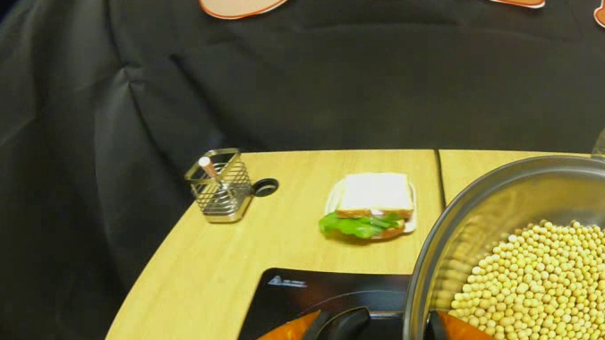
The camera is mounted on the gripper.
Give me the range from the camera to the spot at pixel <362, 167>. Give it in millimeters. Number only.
547
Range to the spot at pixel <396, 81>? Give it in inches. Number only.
19.7
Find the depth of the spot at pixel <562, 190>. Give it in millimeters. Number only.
144
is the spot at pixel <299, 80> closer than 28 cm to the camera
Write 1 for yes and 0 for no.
0
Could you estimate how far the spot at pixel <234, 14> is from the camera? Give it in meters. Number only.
0.486
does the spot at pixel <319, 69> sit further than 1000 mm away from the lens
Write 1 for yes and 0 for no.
0
